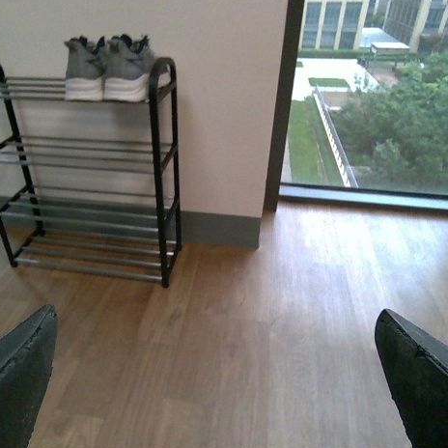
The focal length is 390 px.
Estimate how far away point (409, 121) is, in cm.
124.7
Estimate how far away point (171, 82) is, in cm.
89.1
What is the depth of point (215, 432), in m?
0.752
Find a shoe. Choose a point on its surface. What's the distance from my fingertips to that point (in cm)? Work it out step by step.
Where the fingertips would meet: at (215, 318), depth ≈ 10.0 cm
Shoe: at (85, 56), depth ≈ 80.4 cm
Ahead = object depth − fingertip depth = 80.4 − 10.0 = 70.4 cm
Right of the fingertips ≈ -21.9 cm
Down from the fingertips ≈ -39.3 cm
Distance = √(ahead² + right² + down²) = √(70.4² + (-21.9)² + (-39.3)²) = 83.5 cm
